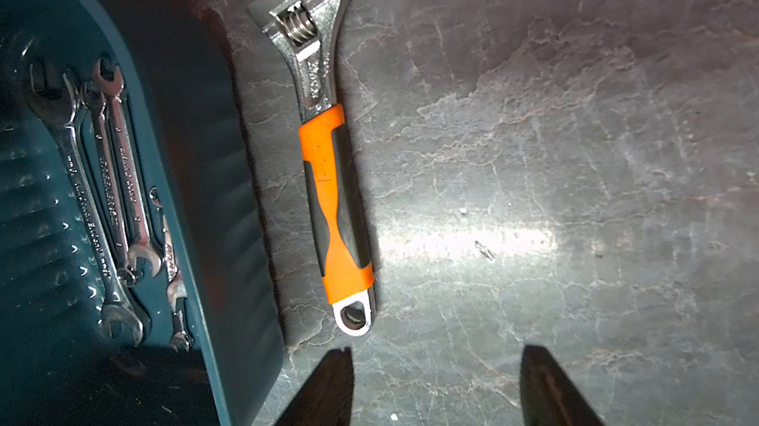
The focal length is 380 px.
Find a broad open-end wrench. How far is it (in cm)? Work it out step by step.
Location: (54, 103)
Edge pixels: (41, 63), (136, 345)
Size in pixels = sqrt((136 - 41)^2 + (345 - 63)^2) = 298 px
Physical size ≈ 17.6 cm
Depth = focal length * physical size / size in pixels = 380 * 17.6 / 298 = 22.4 cm
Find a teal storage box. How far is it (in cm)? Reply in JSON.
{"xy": [113, 418], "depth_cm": 23.2}
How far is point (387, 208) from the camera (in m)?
0.200
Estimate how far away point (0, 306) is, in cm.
21.3
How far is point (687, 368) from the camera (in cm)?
19.2
